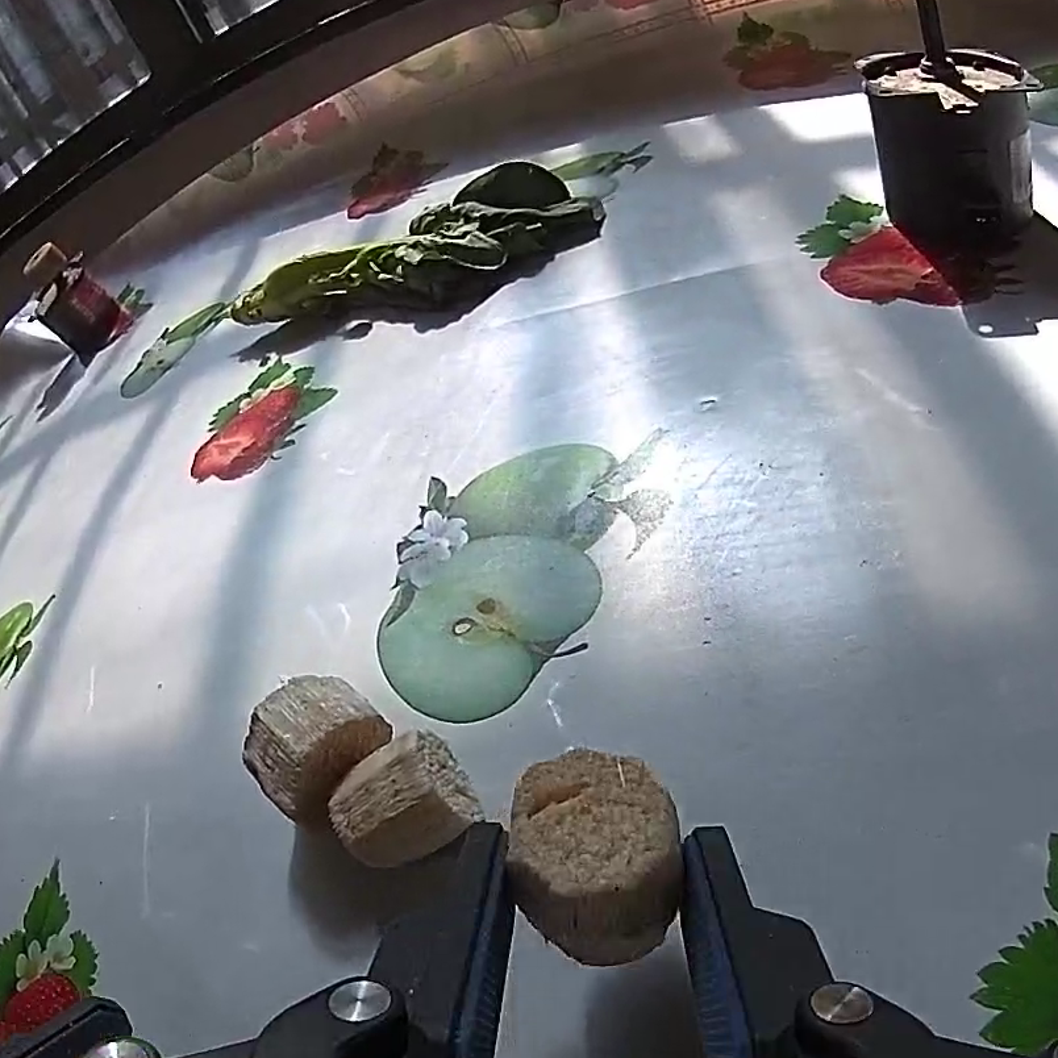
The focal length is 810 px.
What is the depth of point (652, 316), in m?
0.26
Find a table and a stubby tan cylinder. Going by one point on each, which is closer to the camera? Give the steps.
Table: pixel (865, 584), depth ~ 16.9 cm
Stubby tan cylinder: pixel (595, 870), depth ~ 10.5 cm
Depths: 10.5 < 16.9
Closer: stubby tan cylinder
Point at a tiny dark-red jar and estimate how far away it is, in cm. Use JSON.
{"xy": [75, 302], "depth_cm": 51.1}
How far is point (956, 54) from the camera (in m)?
0.21
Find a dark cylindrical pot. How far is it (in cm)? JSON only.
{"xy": [950, 144], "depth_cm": 20.8}
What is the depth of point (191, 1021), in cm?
15.8
